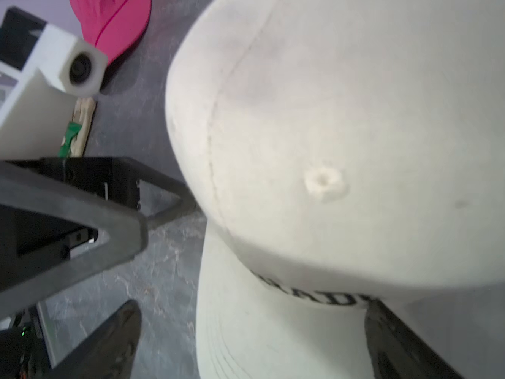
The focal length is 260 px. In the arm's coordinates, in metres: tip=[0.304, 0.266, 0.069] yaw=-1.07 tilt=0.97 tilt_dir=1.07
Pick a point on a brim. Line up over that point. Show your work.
Brim: at (282, 351)
Spot straight below the gripper: (316, 299)
Offset right in the image: about -0.023 m
Offset up in the image: about -0.026 m
Image right, in the arm's axes = (cos(yaw), sin(yaw)) = (cos(-1.07), sin(-1.07)) = (0.480, -0.877)
Image up, in the arm's axes = (-sin(yaw), cos(yaw)) = (0.877, 0.480)
Move = offset right * image right + offset up * image up = -0.023 * (0.480, -0.877) + (-0.026) * (0.877, 0.480) = (-0.034, 0.008) m
Target = tip + move = (0.304, 0.266) + (-0.034, 0.008) = (0.270, 0.274) m
Distance to move = sqrt((-0.034)^2 + 0.008^2) = 0.035 m
Already lined up (within 0.02 m)? 0.035 >= 0.02, so no
